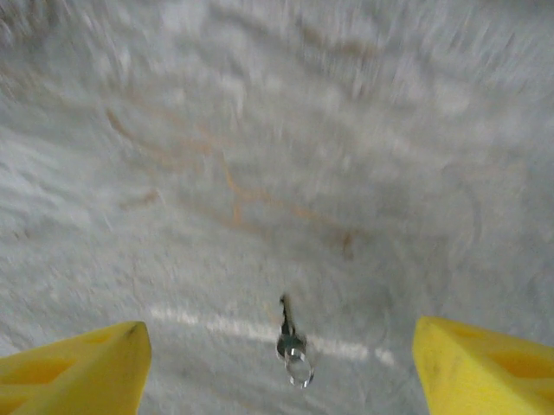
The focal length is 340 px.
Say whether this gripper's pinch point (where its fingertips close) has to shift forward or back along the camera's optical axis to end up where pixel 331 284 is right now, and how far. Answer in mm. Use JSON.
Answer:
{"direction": "forward", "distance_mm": 56}

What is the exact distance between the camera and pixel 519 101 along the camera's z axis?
127 mm

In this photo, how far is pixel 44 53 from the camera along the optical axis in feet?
0.592

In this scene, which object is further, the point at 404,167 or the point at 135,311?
the point at 135,311

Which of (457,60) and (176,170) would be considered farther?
(176,170)

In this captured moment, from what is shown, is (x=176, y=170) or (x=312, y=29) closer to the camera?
(x=312, y=29)

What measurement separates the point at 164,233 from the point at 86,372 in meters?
0.106

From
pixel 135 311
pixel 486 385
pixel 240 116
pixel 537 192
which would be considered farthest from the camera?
pixel 135 311

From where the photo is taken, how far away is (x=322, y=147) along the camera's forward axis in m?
0.146

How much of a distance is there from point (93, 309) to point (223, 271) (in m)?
0.081

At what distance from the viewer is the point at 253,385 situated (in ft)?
0.528

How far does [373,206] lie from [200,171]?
8.1 centimetres

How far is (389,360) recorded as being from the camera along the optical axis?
0.144m

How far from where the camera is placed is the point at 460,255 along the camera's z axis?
135mm

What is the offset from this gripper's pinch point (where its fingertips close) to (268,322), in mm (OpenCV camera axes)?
(-5, 18, 64)

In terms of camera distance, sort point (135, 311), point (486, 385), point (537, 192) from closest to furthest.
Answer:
point (486, 385), point (537, 192), point (135, 311)

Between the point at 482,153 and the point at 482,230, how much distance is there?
30 mm

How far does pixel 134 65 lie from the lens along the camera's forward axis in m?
0.167

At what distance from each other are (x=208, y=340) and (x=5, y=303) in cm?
13.1

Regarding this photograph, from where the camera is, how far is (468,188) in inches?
5.23

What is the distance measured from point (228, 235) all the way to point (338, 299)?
2.30 inches

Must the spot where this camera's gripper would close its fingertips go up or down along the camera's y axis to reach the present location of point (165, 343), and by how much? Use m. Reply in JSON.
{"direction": "down", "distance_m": 0.034}

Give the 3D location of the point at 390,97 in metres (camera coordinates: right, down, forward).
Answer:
(0.046, -0.046, 0.138)

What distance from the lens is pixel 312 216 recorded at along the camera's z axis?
0.149m

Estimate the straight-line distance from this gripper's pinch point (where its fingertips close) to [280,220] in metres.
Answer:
0.067

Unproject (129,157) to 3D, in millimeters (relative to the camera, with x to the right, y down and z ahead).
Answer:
(-76, -25, 171)

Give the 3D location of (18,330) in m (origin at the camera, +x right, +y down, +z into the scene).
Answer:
(-0.152, 0.072, 0.196)
